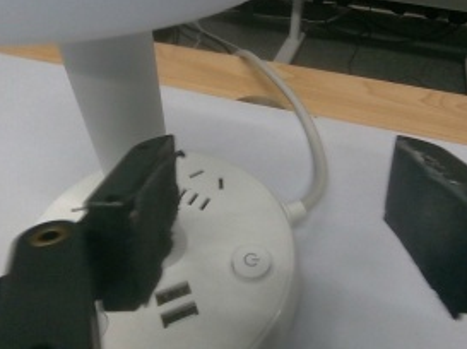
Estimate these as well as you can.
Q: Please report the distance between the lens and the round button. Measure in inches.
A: 5.9
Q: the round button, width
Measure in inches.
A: 0.6
